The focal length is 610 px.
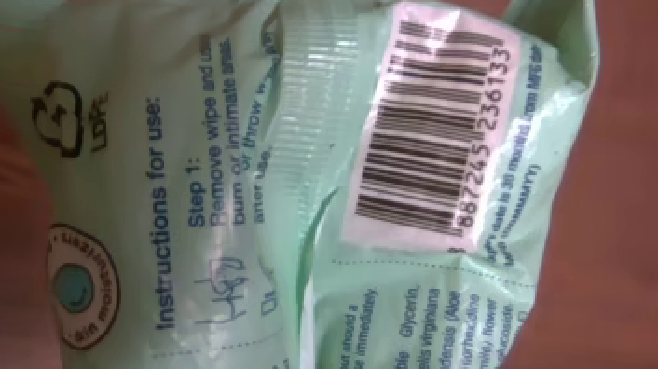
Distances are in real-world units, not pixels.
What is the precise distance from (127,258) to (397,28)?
39 mm

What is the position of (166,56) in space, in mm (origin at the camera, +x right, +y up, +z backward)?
(-17, 14, -65)

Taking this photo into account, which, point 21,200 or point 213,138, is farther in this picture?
point 21,200

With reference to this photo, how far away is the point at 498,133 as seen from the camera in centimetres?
7.1

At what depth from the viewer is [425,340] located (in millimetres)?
69

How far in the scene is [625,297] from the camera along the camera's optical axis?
0.421 metres

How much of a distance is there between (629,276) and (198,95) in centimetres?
42.1

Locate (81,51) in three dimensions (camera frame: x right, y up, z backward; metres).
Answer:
(-0.028, 0.015, -0.066)

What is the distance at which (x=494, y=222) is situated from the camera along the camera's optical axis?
0.235ft

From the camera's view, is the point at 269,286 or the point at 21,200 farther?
the point at 21,200

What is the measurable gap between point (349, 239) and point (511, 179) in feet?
0.064

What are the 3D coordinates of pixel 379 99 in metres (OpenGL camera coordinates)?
(0.006, 0.009, -0.071)

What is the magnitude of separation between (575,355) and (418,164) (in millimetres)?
392

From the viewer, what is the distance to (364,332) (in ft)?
0.228

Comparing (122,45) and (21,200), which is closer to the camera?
(122,45)

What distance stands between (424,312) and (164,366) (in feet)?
0.097

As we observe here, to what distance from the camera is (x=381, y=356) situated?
6.9cm

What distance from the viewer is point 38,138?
0.066 meters

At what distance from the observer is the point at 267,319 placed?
2.59 inches

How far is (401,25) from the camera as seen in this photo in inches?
2.81

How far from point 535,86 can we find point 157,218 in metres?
0.044
